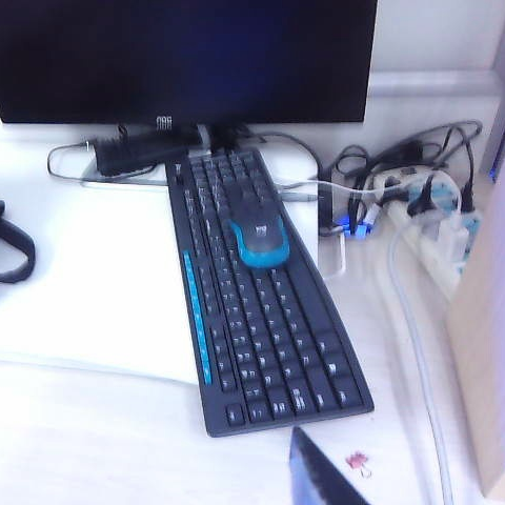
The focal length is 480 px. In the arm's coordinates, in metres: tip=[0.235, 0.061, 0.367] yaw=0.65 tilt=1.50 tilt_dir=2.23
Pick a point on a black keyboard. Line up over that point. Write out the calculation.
Black keyboard: at (260, 290)
Spot straight below the gripper: below the picture
Offset right in the picture ≈ 0.050 m
Offset up in the picture ≈ 0.327 m
Picture right, in the arm's axes = (cos(yaw), sin(yaw)) = (cos(0.65), sin(0.65)) = (0.796, 0.605)
Picture up, in the arm's axes = (-sin(yaw), cos(yaw)) = (-0.605, 0.796)
Move = offset right * picture right + offset up * picture up = 0.050 * (0.796, 0.605) + 0.327 * (-0.605, 0.796) = (-0.158, 0.291) m
Goal = tip + move = (0.235, 0.061) + (-0.158, 0.291) = (0.077, 0.352) m
Length of the move = sqrt((-0.158)^2 + 0.291^2) = 0.331 m
Lined up before moving (within 0.02 m)? 0.331 >= 0.02, so no
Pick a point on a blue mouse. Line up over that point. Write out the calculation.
Blue mouse: at (262, 241)
Spot straight below the gripper: below the picture
Offset right in the picture ≈ 0.057 m
Offset up in the picture ≈ 0.366 m
Picture right, in the arm's axes = (cos(yaw), sin(yaw)) = (cos(0.65), sin(0.65)) = (0.796, 0.605)
Picture up, in the arm's axes = (-sin(yaw), cos(yaw)) = (-0.605, 0.796)
Move = offset right * picture right + offset up * picture up = 0.057 * (0.796, 0.605) + 0.366 * (-0.605, 0.796) = (-0.176, 0.326) m
Goal = tip + move = (0.235, 0.061) + (-0.176, 0.326) = (0.059, 0.387) m
Length of the move = sqrt((-0.176)^2 + 0.326^2) = 0.370 m
Lined up before moving (within 0.02 m)? 0.370 >= 0.02, so no
